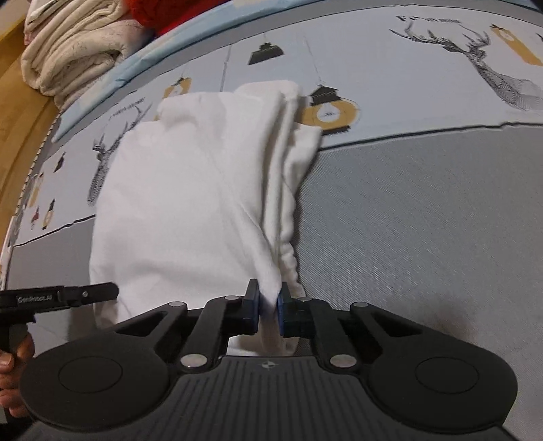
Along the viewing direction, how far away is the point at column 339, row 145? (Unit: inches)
8.6 inches

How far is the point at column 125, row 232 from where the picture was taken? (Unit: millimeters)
198 millimeters

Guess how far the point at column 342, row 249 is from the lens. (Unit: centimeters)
18.3 centimeters

